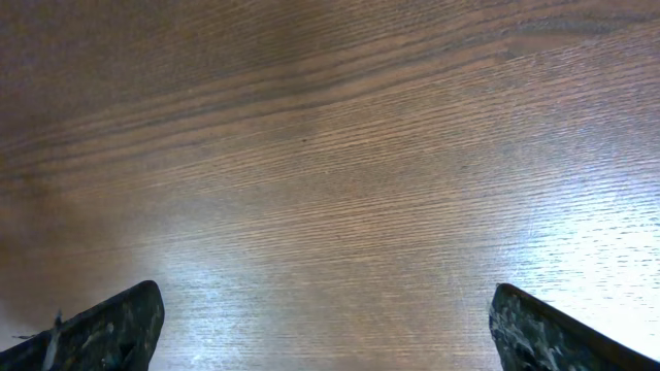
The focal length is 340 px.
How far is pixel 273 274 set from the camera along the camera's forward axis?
0.795 feet

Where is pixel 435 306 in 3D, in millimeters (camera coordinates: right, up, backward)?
(71, -80, -219)

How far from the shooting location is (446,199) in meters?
0.200

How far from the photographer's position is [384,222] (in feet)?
0.698

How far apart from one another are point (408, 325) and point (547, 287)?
88 millimetres

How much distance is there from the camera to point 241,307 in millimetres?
257

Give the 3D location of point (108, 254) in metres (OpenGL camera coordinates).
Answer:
(-0.182, -0.058, -0.276)

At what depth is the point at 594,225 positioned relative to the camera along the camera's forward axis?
0.184 m

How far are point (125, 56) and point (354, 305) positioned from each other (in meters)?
0.234

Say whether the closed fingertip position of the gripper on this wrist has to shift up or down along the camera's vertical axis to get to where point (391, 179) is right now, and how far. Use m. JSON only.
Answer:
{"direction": "up", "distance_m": 0.037}

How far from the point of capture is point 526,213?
19.1 cm

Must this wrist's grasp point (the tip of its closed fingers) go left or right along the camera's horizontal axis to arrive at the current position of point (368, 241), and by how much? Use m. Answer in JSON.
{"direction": "right", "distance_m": 0.027}

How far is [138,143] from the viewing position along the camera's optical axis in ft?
0.796

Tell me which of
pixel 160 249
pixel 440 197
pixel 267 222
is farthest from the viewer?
pixel 160 249

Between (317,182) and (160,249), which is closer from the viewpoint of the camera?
(317,182)

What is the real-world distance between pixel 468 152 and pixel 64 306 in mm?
368

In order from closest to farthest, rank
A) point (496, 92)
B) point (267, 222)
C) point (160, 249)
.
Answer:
point (496, 92), point (267, 222), point (160, 249)

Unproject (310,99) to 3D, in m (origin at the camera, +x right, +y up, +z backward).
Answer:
(-0.010, 0.052, -0.205)

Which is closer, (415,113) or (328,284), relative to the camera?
(415,113)

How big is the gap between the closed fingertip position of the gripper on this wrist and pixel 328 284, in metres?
0.143

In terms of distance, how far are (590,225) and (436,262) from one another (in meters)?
0.086

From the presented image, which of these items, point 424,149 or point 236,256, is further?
point 236,256

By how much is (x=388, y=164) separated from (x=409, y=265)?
6.8 cm

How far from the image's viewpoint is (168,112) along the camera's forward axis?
231 millimetres

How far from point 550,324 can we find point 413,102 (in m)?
0.142

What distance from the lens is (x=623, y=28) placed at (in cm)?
16.0

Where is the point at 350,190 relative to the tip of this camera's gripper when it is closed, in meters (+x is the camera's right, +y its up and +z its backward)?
(0.015, 0.031, -0.118)
